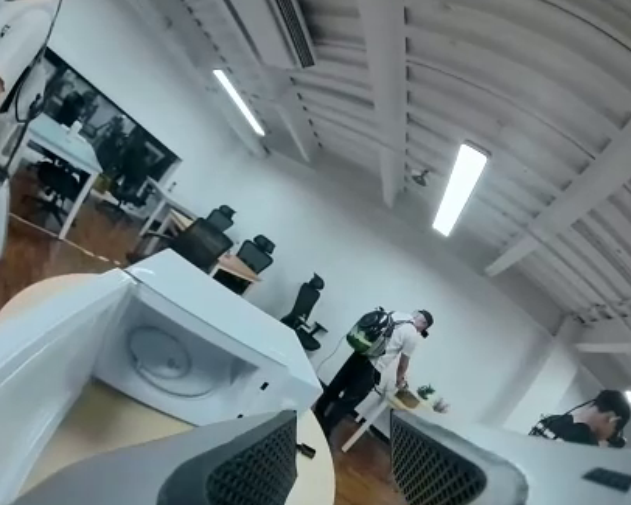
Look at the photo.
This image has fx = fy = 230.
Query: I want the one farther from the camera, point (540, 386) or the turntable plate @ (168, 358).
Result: Point (540, 386).
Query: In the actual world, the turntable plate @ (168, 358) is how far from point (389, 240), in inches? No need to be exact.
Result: ~125 inches.
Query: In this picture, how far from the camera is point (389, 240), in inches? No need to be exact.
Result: ~131 inches.
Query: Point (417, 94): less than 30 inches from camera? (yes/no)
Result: No.
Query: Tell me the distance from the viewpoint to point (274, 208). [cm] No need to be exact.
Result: ~405 centimeters.
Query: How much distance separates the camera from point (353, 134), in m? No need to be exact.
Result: ~3.20 meters.
